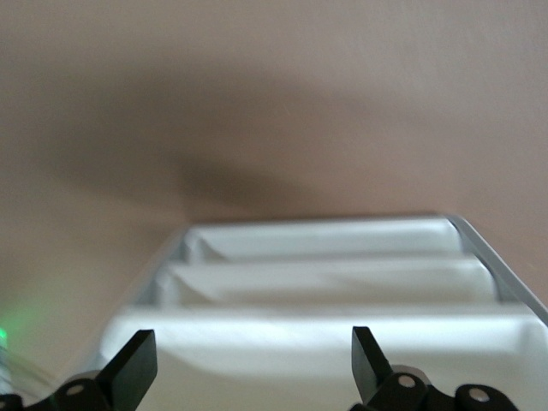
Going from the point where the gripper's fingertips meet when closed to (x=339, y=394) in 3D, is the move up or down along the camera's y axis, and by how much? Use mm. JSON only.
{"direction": "down", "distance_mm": 61}

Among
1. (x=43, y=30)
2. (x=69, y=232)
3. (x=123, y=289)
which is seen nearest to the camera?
(x=43, y=30)

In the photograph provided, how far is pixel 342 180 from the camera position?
319mm

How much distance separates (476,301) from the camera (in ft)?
0.777

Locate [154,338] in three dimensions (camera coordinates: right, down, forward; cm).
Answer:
(-5.6, 5.9, 15.0)

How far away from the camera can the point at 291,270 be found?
0.869 ft

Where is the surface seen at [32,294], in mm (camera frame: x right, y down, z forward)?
(-327, 114, 441)

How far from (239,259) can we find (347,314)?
0.537 ft

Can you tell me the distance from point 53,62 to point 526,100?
1.357 ft

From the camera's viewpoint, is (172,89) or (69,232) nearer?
(172,89)

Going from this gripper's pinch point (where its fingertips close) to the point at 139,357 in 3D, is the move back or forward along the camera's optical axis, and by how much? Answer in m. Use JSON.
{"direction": "back", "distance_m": 0.031}

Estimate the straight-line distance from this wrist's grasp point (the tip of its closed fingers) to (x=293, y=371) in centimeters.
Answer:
7.1

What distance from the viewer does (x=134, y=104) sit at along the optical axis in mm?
311

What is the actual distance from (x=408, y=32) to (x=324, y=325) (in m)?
0.231

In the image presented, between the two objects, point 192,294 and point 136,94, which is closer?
point 192,294

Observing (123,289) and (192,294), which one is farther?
(123,289)

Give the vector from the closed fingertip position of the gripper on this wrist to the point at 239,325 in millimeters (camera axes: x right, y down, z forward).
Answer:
(-13, 12, 46)

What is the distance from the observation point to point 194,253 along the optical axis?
0.326m

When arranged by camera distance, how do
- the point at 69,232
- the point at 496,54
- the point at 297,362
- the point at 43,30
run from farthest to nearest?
the point at 69,232
the point at 43,30
the point at 496,54
the point at 297,362

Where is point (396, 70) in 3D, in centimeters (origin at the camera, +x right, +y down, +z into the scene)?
(9.9, -11.4, 27.2)

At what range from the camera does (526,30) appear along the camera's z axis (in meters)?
0.250

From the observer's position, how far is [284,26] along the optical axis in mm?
268

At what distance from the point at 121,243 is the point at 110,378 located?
0.299 m

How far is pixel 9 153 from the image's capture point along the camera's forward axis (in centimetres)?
35.0

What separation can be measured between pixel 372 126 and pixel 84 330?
0.460 m

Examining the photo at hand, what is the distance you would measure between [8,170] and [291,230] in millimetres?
315

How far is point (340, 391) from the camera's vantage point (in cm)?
21.9
